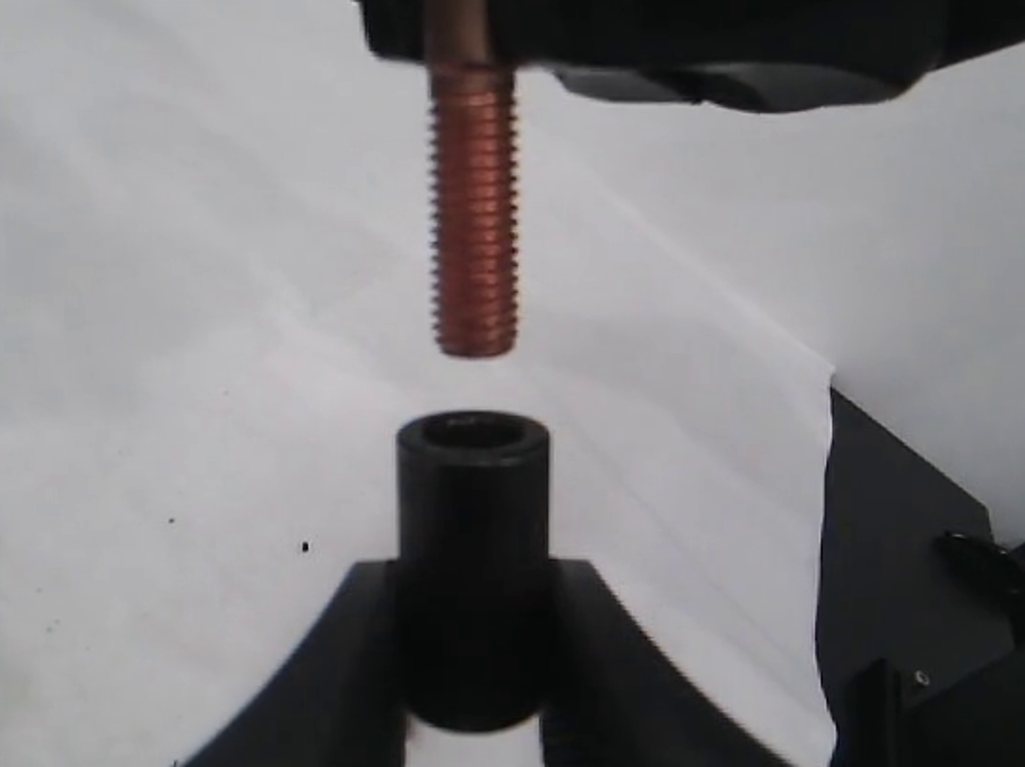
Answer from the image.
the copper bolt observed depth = 101 millimeters
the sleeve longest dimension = 38 millimeters
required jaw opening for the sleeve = 18 millimeters
